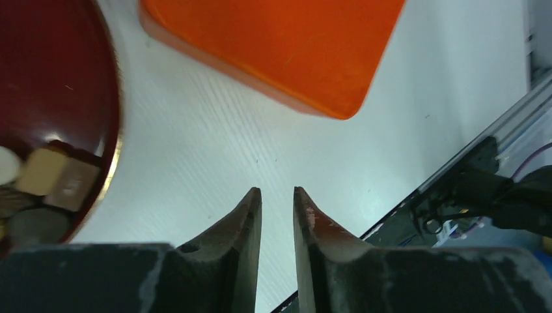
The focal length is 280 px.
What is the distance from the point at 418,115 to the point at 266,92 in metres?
0.23

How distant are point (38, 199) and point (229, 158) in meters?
0.14

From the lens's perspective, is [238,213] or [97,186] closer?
[238,213]

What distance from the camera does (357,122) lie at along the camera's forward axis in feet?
1.06

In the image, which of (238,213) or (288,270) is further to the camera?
(288,270)

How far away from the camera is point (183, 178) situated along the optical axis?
249mm

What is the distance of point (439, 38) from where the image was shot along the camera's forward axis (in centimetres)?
35.0

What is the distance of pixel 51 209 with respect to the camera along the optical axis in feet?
0.64

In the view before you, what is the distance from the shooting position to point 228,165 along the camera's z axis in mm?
265

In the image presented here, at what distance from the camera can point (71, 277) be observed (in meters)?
0.03

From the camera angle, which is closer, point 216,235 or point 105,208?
point 216,235

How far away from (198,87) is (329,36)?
0.11 m

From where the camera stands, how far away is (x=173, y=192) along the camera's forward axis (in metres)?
0.25

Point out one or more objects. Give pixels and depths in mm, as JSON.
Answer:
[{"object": "chocolate", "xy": [48, 179], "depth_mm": 188}, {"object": "orange box", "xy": [279, 45], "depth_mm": 195}, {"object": "plate", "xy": [59, 78], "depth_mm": 191}]

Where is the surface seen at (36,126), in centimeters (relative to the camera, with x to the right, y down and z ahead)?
(-16.8, -2.1, 19.1)

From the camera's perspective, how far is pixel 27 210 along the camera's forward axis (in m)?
0.19

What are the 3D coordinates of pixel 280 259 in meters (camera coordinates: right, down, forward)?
(0.000, 0.116, 0.318)

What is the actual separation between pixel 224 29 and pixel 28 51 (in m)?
0.13
